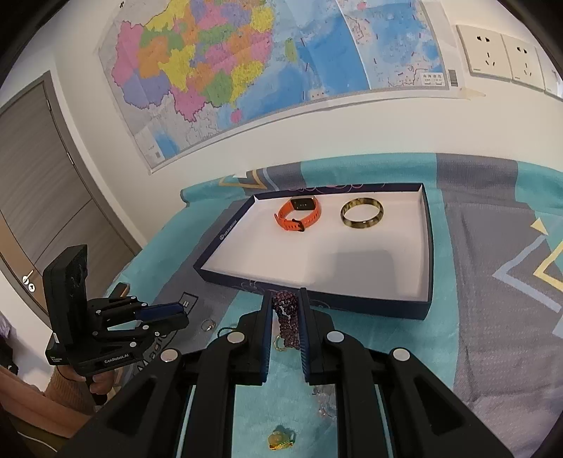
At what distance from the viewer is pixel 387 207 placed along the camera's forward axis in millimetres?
279

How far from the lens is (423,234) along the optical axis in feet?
0.73

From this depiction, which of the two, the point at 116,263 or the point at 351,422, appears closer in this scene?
the point at 351,422

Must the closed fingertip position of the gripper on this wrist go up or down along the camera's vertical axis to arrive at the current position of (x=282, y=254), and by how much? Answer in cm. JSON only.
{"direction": "up", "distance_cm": 2.2}

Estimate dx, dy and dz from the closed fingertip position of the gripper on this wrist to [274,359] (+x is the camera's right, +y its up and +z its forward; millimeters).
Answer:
(-10, -74, 56)

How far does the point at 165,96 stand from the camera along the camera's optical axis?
0.41m

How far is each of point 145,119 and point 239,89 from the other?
39.7 cm

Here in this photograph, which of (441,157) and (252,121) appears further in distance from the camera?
(252,121)

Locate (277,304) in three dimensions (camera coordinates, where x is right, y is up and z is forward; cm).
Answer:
(-0.3, -3.4, 11.8)

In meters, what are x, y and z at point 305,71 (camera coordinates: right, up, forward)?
(0.038, 0.289, 0.278)

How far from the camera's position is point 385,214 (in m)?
0.27

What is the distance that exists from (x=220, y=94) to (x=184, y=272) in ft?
1.22

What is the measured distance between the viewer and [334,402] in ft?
0.44

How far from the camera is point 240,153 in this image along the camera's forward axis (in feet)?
1.52

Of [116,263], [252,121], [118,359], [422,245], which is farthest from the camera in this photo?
[116,263]

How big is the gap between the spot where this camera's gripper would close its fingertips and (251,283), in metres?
0.11

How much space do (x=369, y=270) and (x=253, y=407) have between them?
18.1 cm

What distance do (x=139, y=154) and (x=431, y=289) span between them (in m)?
0.92

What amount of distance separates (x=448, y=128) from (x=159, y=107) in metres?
0.68

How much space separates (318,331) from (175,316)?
186 mm

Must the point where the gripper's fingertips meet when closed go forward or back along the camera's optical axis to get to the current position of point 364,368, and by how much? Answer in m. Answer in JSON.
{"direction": "back", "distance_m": 0.073}

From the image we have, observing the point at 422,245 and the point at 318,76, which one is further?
the point at 318,76

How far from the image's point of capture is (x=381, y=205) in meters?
0.28

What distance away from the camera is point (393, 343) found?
0.503 ft

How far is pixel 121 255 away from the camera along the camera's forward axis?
1175 mm

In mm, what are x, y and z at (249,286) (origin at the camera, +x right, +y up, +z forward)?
(-39, -50, 245)

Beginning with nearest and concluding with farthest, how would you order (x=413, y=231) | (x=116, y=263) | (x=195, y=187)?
(x=413, y=231)
(x=195, y=187)
(x=116, y=263)
